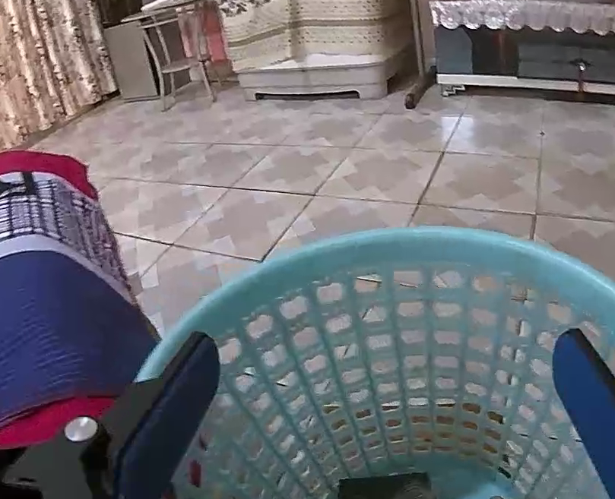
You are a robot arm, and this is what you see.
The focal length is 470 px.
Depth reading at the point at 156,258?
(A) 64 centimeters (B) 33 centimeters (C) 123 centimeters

C

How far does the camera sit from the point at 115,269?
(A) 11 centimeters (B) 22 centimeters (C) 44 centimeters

C

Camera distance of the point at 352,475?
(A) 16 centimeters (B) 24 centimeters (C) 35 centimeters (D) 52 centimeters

C

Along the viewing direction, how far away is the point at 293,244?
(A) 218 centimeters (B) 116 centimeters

B

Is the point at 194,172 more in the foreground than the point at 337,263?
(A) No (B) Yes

A

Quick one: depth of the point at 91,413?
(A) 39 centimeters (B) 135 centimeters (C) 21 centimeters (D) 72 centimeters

C

